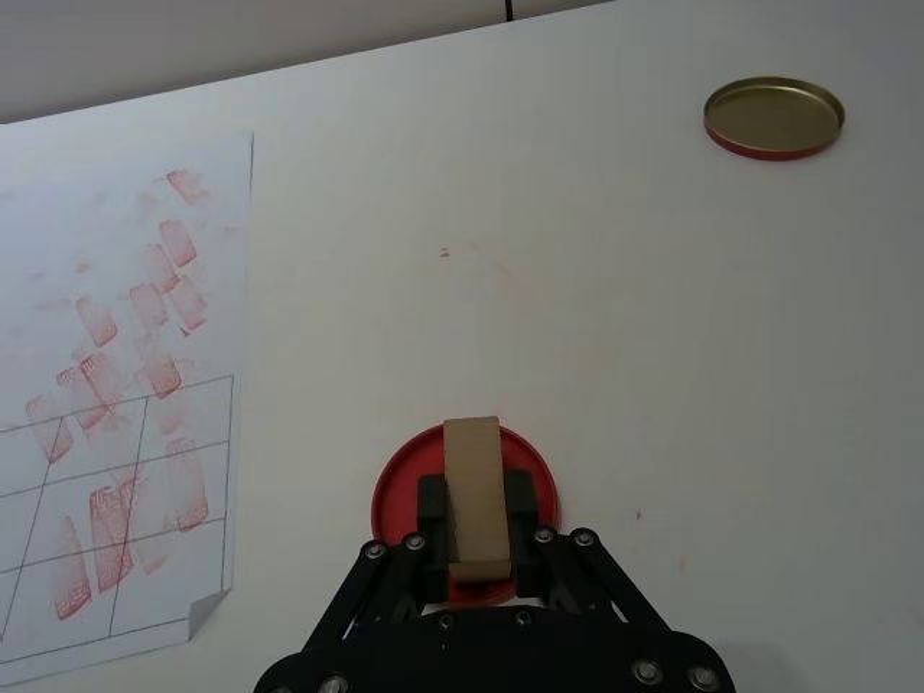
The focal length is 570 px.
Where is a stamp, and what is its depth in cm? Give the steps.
Location: (475, 484)
Opposite edges: (471, 417), (481, 580)
Apparent span = √((481 − 471)² + (580 − 417)²) = 163 px
Real span ≈ 4.8 cm
Distance from the camera = focal length × real span ÷ apparent span = 570 × 4.8 ÷ 163 = 16.8 cm
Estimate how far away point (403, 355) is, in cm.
25.3
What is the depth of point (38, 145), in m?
0.347
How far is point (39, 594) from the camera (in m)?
0.220
